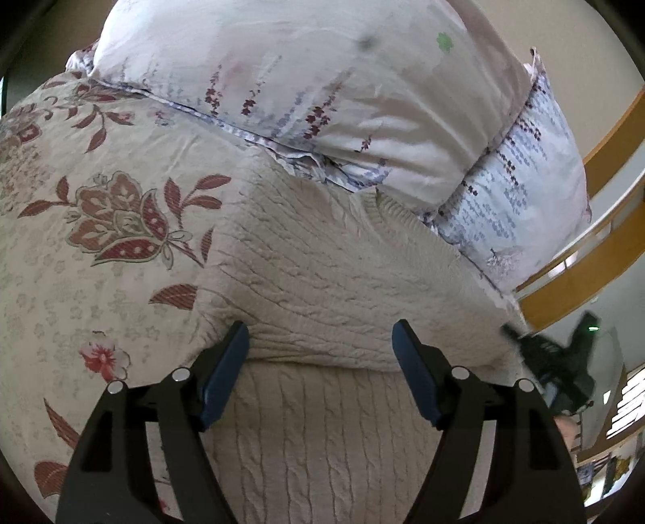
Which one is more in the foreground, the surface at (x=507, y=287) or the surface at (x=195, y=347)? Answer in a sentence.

Of the surface at (x=507, y=287) and the surface at (x=195, y=347), the shallower in depth is the surface at (x=195, y=347).

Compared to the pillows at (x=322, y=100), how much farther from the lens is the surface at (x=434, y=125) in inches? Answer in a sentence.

The range offset of the surface at (x=434, y=125) beyond the pillows at (x=322, y=100) is 1.3in.

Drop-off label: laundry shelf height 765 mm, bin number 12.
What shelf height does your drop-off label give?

765 mm

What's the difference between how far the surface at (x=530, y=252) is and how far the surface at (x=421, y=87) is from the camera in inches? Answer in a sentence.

In this image, the surface at (x=530, y=252) is behind the surface at (x=421, y=87) by roughly 8.2in.

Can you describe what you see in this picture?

Your open gripper is over a cream cable-knit garment on a floral bedsheet, with pillows behind it and another dark gripper, partly blurred, off to the right.

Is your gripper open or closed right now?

It is open.

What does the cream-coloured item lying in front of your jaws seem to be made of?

It seems to be made of a soft, cable-knit fabric.

